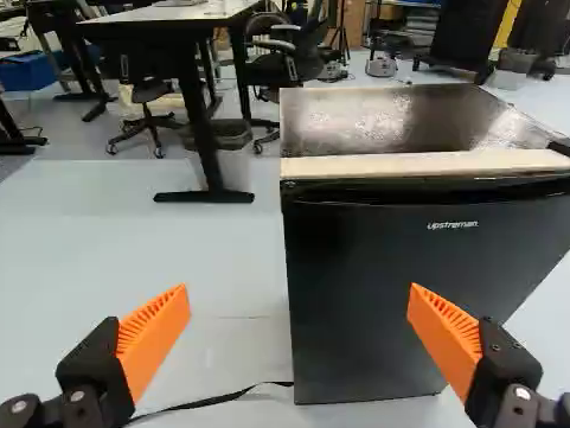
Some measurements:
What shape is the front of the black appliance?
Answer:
Rectangular
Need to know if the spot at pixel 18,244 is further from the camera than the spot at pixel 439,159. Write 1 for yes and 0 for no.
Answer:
1
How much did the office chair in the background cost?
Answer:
Can't tell from the photo
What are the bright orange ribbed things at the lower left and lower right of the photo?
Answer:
Gripper fingers
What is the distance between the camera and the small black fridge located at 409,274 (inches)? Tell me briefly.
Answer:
The small black fridge located at 409,274 sits about 17.4 inches away.
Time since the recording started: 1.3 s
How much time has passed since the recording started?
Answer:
1.3 s
